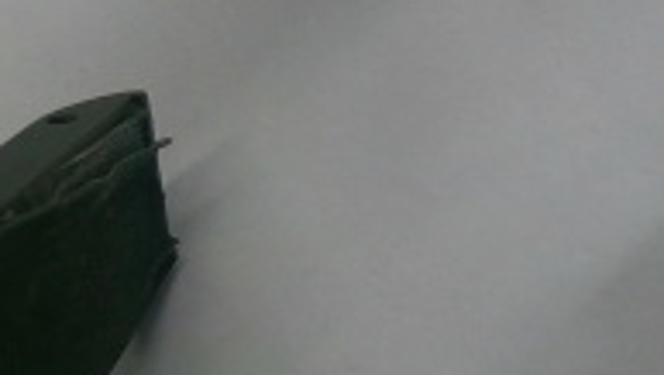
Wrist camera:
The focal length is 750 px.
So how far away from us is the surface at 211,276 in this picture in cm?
That's 9.9 cm.

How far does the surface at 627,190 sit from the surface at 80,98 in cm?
Around 7.7 cm, point to point.

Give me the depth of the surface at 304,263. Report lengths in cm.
Roughly 9.7 cm from the viewpoint.

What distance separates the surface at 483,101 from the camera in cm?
I'd estimate 10.3 cm.

